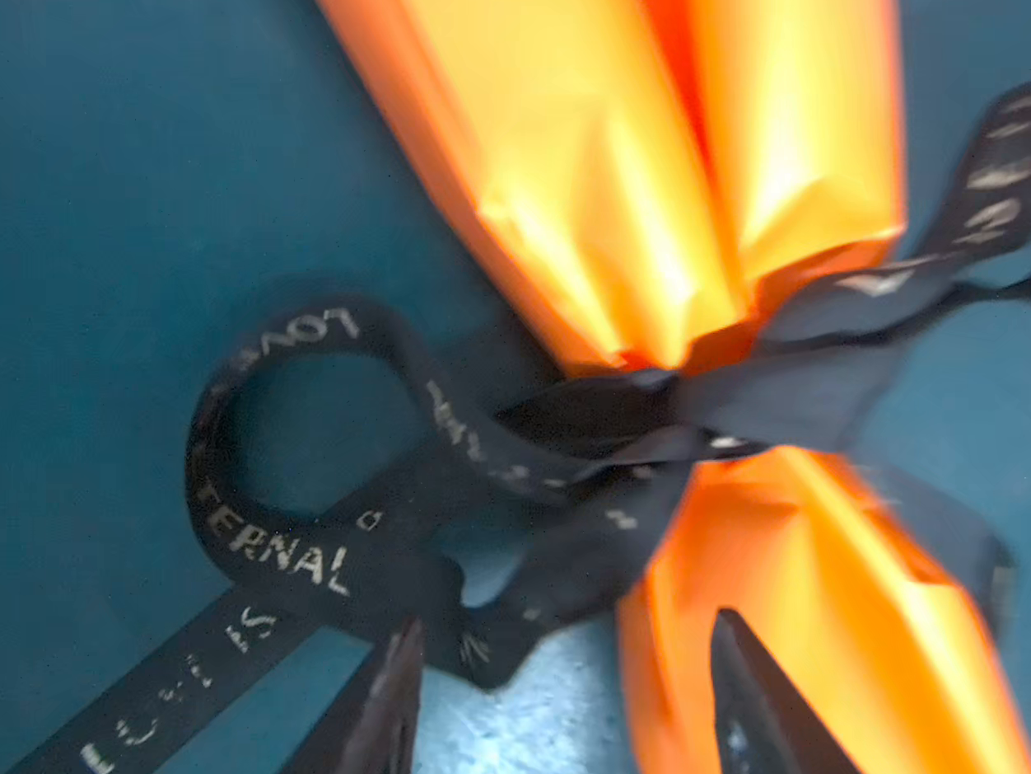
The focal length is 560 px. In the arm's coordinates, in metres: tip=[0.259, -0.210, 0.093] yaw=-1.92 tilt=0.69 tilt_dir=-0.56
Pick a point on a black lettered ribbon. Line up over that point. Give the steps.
Black lettered ribbon: at (279, 550)
Where the gripper would land: (515, 568)
Error right in the picture ~ -0.066 m
Error up in the picture ~ 0.009 m
Picture right, in the arm's axes = (cos(yaw), sin(yaw)) = (cos(-1.92), sin(-1.92)) = (-0.342, -0.940)
Picture up, in the arm's axes = (-sin(yaw), cos(yaw)) = (0.940, -0.342)
Move = error right * picture right + error up * picture up = -0.066 * (-0.342, -0.940) + 0.009 * (0.940, -0.342) = (0.031, 0.059) m
Target = tip + move = (0.259, -0.210) + (0.031, 0.059) = (0.290, -0.151) m
Length of the move = sqrt(0.031**2 + 0.059**2) = 0.067 m
Lined up already (within 0.02 m)? 0.067 >= 0.02, so no
